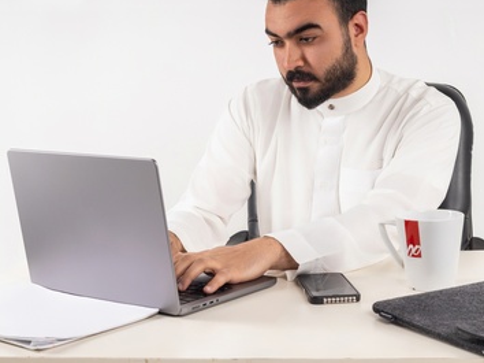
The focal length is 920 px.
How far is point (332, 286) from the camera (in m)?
1.496
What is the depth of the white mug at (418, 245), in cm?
150.2
